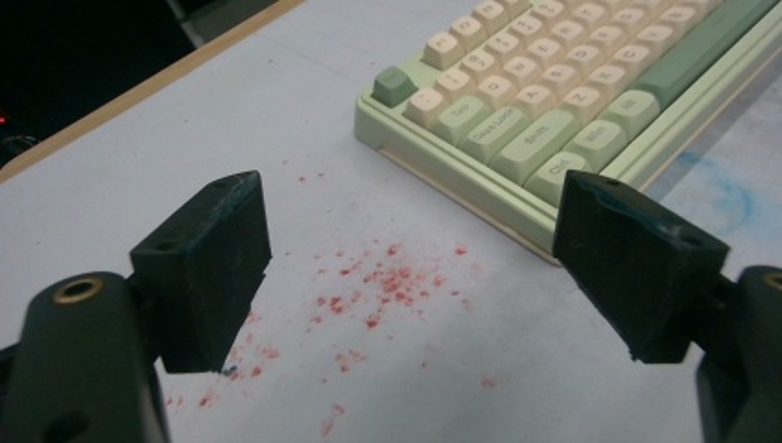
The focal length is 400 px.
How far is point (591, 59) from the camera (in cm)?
19.2
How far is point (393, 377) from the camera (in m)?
0.153
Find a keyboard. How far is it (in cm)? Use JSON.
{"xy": [556, 87], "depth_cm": 18.8}
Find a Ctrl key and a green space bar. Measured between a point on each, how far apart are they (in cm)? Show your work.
Ctrl key: pixel (395, 87), depth ≈ 20.8 cm
Green space bar: pixel (677, 69), depth ≈ 17.6 cm
Difference in the image plane ≈ 12.5 cm
Depth difference = 20.8 - 17.6 = 3.2 cm
Total distance = √(difference in the image plane² + depth difference²) = √(12.5² + 3.2²) = 12.9 cm
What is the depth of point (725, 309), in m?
0.067
